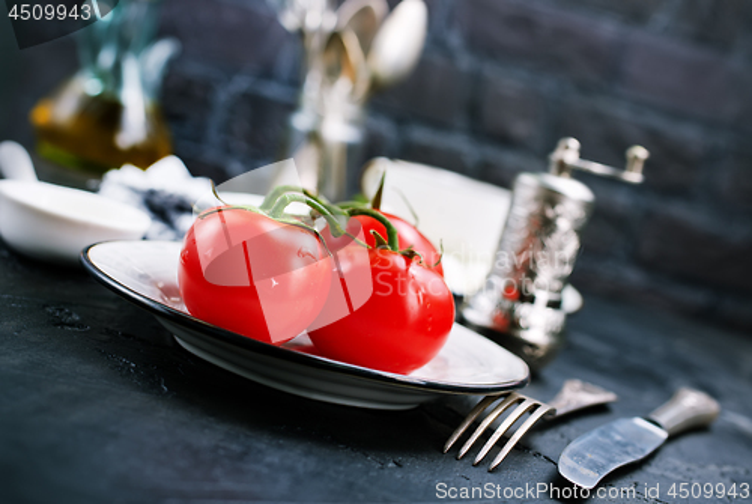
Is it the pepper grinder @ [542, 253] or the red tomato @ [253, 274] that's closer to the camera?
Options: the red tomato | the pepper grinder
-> the red tomato
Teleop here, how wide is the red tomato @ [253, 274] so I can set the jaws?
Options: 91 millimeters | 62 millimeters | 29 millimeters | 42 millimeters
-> 62 millimeters
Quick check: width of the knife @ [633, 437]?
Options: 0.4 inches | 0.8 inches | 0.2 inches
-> 0.8 inches
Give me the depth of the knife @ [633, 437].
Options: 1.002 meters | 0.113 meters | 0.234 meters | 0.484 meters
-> 0.484 meters
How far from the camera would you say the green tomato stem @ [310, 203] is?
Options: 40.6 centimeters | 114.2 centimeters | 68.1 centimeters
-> 40.6 centimeters
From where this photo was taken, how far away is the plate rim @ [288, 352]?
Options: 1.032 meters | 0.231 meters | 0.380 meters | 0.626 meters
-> 0.380 meters
